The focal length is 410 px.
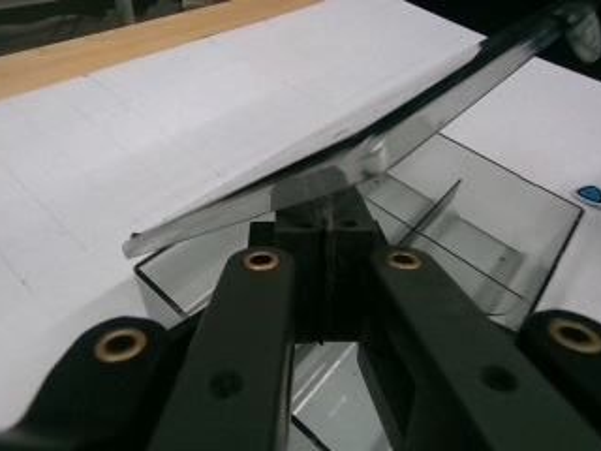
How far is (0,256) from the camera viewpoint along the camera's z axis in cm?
19.4

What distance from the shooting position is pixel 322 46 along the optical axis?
0.411 m

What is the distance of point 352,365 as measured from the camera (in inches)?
7.27

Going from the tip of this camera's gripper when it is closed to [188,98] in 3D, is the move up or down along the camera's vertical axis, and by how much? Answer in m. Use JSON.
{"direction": "up", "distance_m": 0.093}

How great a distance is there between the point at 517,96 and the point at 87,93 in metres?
0.382

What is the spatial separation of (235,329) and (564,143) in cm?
38.0

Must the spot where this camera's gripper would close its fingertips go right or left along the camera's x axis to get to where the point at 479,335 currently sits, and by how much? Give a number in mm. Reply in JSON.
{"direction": "right", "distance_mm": 25}

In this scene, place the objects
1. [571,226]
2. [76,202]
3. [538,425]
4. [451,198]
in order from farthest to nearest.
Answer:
[451,198] > [76,202] > [571,226] > [538,425]

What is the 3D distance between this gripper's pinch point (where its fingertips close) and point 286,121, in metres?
0.215

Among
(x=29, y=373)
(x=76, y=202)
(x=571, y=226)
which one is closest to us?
(x=29, y=373)

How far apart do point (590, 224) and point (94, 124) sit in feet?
1.126

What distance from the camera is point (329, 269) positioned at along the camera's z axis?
0.277ft

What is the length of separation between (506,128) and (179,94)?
272 mm

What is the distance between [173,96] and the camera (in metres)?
0.309

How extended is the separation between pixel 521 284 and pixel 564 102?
0.267 m

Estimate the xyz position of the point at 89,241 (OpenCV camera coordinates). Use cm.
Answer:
(-11.0, 0.8, 20.8)

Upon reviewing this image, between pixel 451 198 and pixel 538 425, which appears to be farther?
pixel 451 198

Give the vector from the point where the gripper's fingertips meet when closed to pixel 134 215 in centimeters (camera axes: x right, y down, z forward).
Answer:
(-9.4, -0.1, 11.7)

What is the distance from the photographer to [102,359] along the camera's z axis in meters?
0.056

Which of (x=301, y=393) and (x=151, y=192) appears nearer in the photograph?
(x=301, y=393)

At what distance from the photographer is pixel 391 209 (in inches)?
10.18

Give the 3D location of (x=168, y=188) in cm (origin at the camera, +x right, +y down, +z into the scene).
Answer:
(-8.0, -2.2, 24.2)

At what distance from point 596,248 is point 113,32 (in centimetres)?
45.5

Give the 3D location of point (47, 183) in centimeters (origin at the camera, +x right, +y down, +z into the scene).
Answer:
(-14.7, -2.5, 23.1)

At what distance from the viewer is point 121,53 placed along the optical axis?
37.9cm

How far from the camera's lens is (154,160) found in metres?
0.257

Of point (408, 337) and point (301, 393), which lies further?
point (301, 393)
